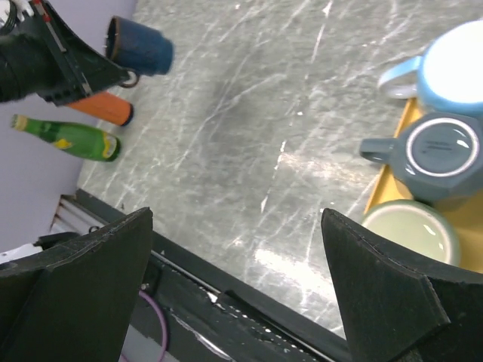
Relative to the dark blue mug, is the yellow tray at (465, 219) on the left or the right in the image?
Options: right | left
right
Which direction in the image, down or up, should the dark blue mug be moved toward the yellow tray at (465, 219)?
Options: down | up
down
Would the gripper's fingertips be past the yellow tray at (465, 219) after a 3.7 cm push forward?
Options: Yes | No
No
